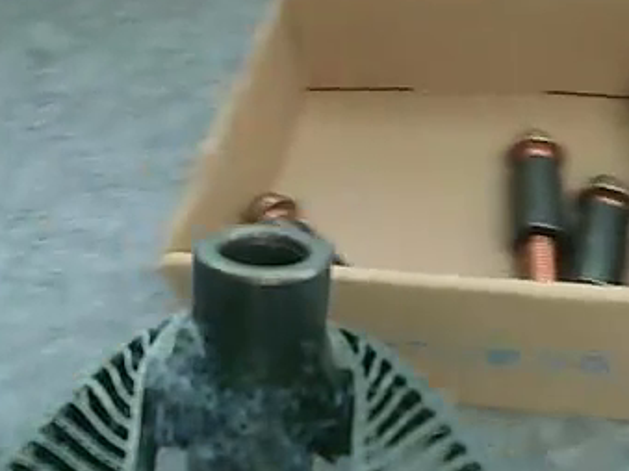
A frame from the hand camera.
How far off is the sleeve seen at [251, 347] from whoever took this picture? Answer: 10.3 centimeters
Work out whether point [128, 52] or point [95, 401] is the more distant one. Answer: point [128, 52]
Camera-to-point [355, 143] range? Answer: 33.1 centimeters
From where this photo was taken, how far away is the box seen at [522, 338]? Answer: 21.8 centimeters
Has point [179, 432] got more than 4.3 centimeters of space between it and the camera? (Y/N) Answer: Y
How much is the distance from the box seen at [522, 338] to the sleeve seen at [251, 347]? Answer: 13.1 centimeters
Find the distance between point [286, 414] and the camera. Answer: 10.7 centimeters
